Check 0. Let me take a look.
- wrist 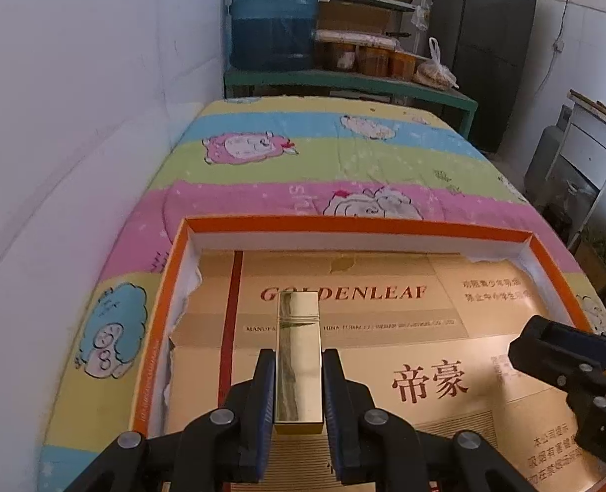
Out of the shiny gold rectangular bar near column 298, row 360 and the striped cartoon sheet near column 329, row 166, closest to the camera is the shiny gold rectangular bar.
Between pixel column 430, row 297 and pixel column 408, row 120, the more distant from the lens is pixel column 408, row 120.
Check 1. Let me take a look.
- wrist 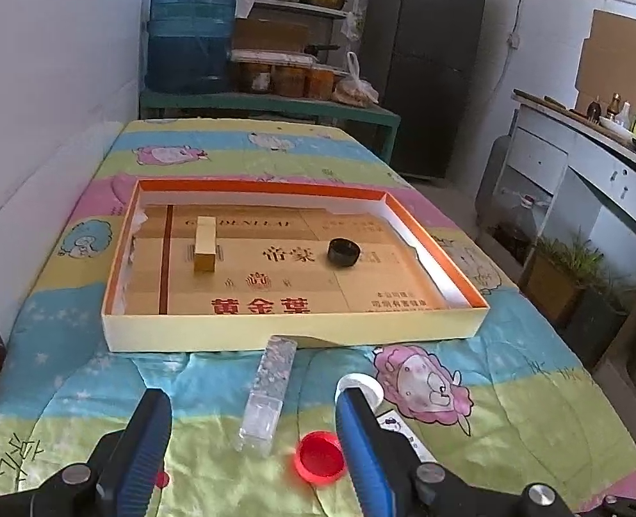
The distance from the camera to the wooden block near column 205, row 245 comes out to 32.1 centimeters.
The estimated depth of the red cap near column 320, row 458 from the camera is 20.0 centimeters.
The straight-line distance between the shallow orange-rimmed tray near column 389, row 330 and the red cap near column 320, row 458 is 11.8 centimeters.
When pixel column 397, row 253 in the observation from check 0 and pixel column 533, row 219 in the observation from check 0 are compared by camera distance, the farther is pixel column 533, row 219 in the observation from check 0.
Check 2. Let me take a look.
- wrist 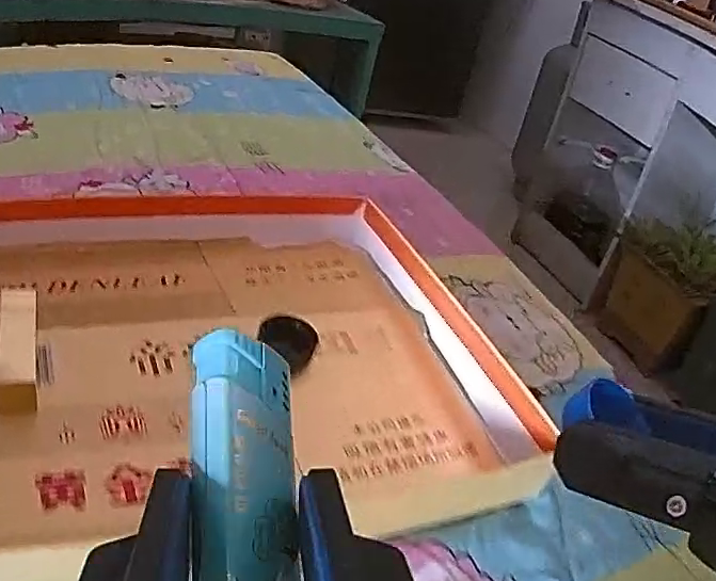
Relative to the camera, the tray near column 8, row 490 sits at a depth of 21.9 centimeters.
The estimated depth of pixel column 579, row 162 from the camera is 164.1 centimeters.
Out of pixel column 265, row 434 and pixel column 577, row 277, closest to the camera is pixel column 265, row 434.
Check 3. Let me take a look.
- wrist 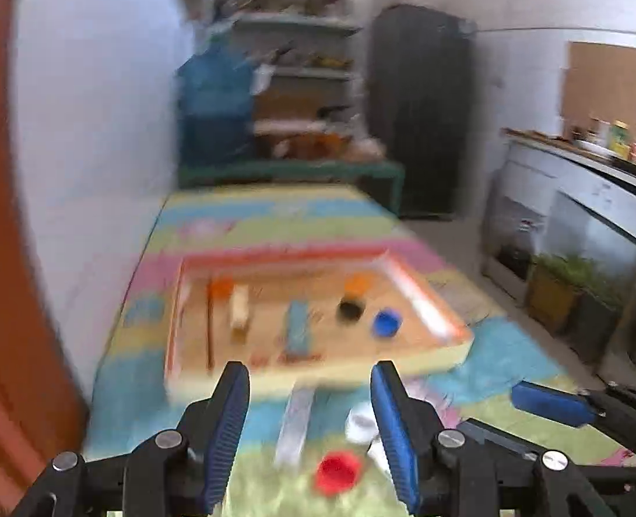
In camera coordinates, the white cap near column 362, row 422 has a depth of 27.6 centimeters.
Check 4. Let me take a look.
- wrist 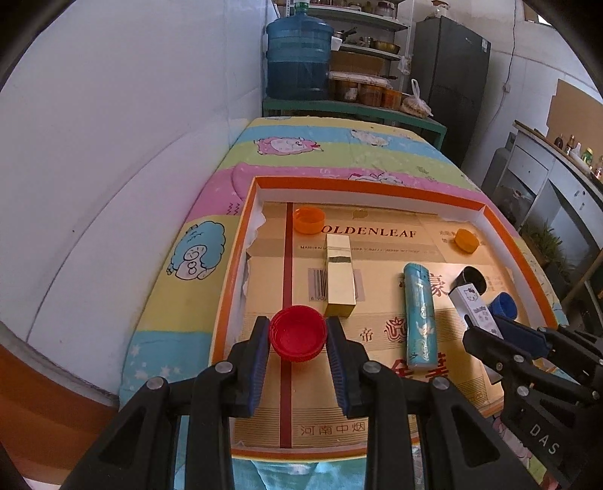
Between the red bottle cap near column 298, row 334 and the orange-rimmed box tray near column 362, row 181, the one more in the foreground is the red bottle cap.
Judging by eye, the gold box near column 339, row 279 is 15.0 centimeters from the camera.
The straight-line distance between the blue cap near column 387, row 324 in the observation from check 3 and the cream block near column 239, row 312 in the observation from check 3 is 17.0 centimeters.
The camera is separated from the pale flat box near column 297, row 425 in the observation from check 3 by 26.0 centimeters.
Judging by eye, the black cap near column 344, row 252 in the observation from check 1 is 37.7 centimeters from the camera.
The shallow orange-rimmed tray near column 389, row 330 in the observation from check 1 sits 28.9 centimeters from the camera.
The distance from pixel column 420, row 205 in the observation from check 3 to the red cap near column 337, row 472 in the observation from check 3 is 235.2 centimeters.
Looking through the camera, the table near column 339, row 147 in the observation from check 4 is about 38.8 centimeters away.
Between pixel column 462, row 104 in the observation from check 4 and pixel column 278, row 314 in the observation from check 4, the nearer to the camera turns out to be pixel column 278, row 314 in the observation from check 4.
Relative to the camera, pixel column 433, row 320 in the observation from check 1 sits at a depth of 29.8 centimeters.
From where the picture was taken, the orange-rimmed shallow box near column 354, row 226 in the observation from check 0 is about 21.6 centimeters away.
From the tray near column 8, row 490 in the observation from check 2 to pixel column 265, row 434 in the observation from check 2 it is 15.7 centimeters.
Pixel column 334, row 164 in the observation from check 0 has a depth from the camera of 34.8 centimeters.
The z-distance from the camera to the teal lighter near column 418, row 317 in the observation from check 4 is 14.0 centimeters.
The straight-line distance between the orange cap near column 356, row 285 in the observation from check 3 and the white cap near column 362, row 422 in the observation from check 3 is 22.3 centimeters.
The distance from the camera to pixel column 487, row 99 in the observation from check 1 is 218.3 centimeters.
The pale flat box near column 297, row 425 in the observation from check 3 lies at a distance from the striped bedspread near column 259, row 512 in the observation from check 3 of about 7.8 centimeters.
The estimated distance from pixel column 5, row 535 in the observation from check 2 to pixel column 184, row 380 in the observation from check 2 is 11.2 centimeters.
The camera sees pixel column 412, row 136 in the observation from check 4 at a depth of 53.8 centimeters.
